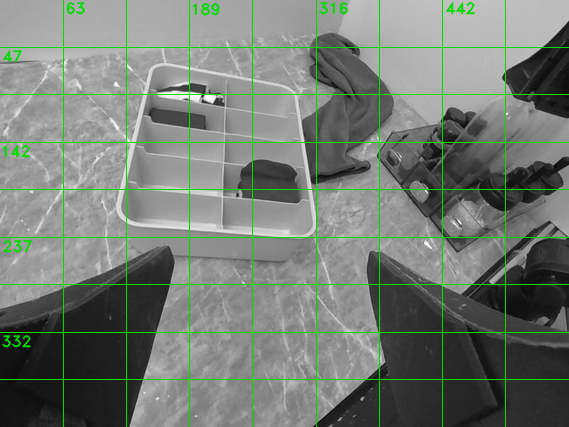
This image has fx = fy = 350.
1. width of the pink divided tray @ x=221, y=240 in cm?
23.5
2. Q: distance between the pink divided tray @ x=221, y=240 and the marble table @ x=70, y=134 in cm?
30.8
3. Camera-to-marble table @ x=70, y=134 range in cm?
52.2
